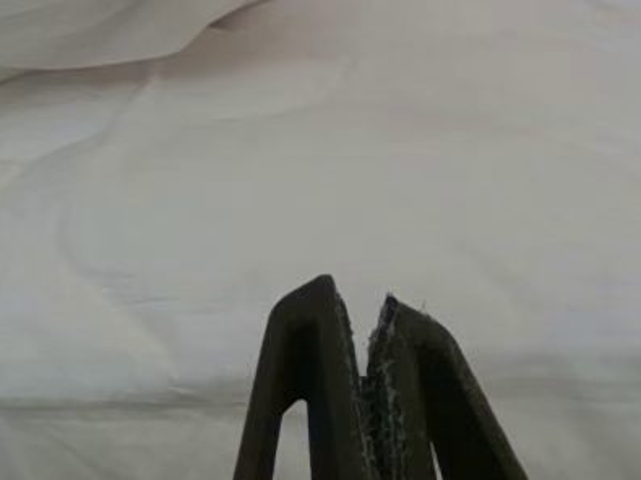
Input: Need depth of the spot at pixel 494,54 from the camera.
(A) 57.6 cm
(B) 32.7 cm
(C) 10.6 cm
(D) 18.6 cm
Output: A
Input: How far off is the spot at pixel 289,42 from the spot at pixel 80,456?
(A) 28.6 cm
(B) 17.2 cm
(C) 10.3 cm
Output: A
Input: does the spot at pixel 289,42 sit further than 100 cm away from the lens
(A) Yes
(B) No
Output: B
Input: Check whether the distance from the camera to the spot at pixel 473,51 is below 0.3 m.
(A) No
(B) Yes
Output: A
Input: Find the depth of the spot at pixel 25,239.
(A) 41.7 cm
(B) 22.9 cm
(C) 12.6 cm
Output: A
